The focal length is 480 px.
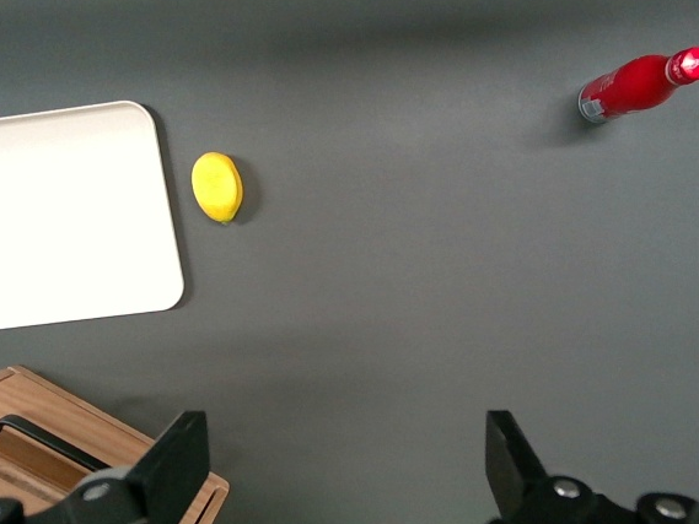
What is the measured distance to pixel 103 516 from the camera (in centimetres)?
9.2

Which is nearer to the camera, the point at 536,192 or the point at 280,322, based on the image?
the point at 536,192

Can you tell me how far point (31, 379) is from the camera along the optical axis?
66.4cm

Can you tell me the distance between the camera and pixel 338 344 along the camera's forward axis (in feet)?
2.088

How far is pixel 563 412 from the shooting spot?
24.93 inches

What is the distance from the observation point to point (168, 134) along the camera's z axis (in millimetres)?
607

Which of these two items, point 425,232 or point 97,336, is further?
point 97,336

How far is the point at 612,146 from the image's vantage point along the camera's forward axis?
1.890ft

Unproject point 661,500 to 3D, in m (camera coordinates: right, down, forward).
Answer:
(0.060, 0.046, 0.088)

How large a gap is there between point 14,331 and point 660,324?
0.870 metres

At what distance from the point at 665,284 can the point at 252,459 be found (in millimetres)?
608

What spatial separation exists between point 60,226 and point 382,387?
1.556ft

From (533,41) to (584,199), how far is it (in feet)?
0.677

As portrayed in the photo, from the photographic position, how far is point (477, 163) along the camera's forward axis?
0.589 m

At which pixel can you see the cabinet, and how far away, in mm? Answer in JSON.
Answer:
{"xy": [109, 459], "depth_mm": 604}

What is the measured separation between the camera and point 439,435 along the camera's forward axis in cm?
64.8

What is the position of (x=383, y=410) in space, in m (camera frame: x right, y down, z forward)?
(0.047, 0.203, 0.647)

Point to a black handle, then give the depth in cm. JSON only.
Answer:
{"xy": [55, 442], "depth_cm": 55.4}
